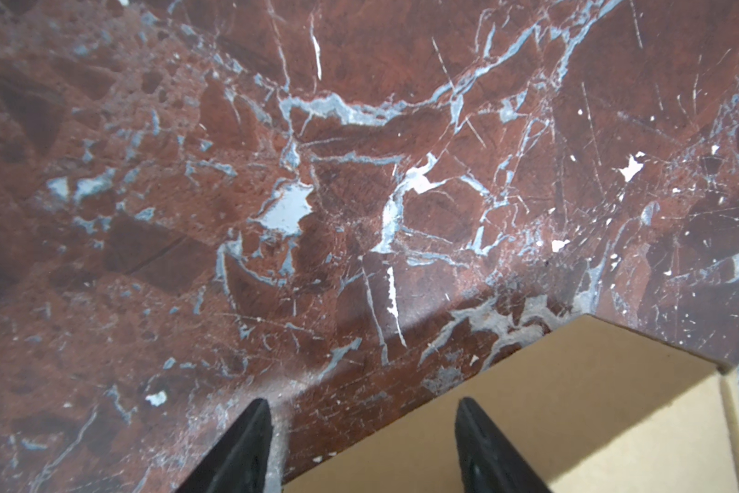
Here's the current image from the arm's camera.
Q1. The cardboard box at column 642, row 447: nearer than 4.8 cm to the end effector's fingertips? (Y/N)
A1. N

